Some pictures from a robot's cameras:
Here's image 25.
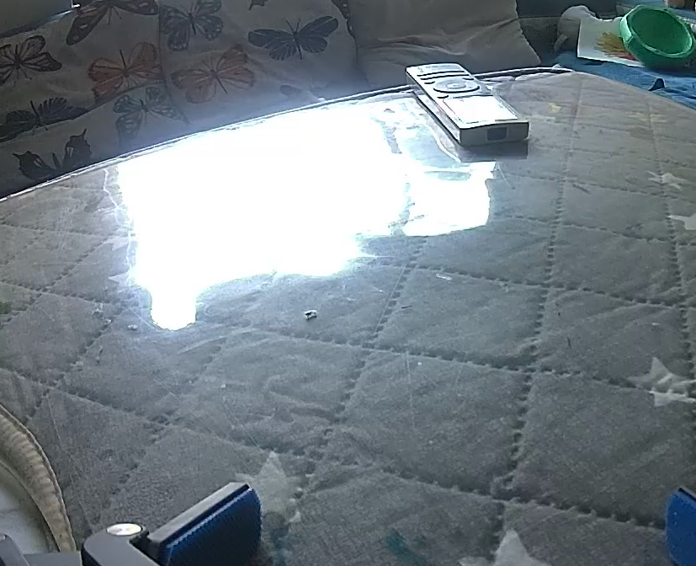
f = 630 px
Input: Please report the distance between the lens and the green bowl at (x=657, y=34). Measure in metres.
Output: 1.779 meters
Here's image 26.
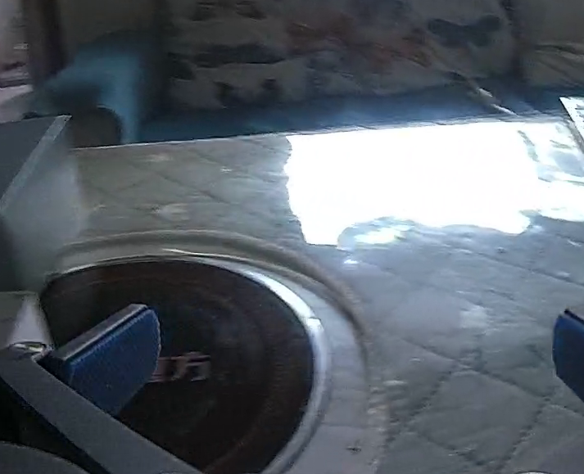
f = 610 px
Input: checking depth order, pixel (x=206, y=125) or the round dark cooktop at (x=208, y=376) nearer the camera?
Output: The round dark cooktop at (x=208, y=376)
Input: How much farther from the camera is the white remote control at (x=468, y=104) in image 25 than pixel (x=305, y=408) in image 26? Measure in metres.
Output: 0.112 meters
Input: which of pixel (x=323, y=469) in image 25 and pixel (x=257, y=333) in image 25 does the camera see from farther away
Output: Pixel (x=257, y=333) in image 25
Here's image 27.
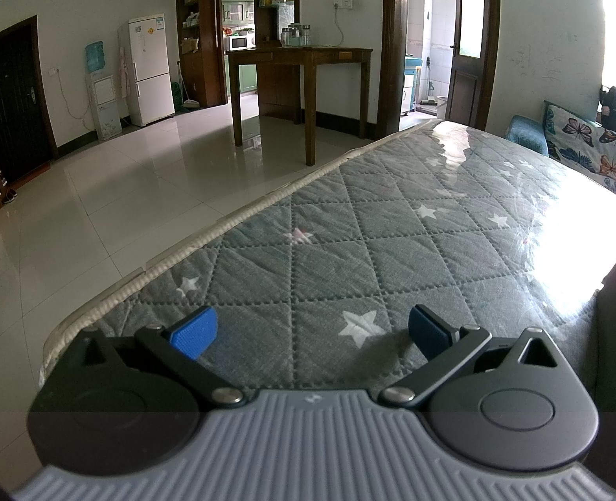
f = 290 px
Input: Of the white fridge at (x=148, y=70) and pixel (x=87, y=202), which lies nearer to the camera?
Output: Pixel (x=87, y=202)
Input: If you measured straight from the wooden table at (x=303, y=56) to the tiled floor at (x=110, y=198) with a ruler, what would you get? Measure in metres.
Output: 1.496 meters
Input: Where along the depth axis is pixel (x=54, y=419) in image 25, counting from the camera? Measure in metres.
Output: 0.202 meters
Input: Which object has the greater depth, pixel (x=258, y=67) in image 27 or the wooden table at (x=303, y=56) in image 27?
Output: Pixel (x=258, y=67) in image 27
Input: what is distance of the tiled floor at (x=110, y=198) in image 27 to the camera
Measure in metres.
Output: 1.602 meters
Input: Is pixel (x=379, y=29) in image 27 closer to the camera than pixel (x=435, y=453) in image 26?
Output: Nope
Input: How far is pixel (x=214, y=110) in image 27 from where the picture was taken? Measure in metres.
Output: 3.244 meters
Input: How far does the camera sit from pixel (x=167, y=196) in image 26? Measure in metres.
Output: 0.513 meters
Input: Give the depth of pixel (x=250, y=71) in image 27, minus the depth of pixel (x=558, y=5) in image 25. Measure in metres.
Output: 1.107 meters
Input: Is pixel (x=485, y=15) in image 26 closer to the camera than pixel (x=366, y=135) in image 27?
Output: Yep
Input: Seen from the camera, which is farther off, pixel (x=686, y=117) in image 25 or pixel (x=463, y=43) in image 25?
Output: Pixel (x=463, y=43) in image 25
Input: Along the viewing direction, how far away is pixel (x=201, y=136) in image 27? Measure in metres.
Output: 2.442 meters
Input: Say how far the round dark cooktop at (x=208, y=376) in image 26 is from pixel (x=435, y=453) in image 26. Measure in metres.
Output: 0.128 meters
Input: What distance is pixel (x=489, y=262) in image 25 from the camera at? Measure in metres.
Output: 0.257 meters
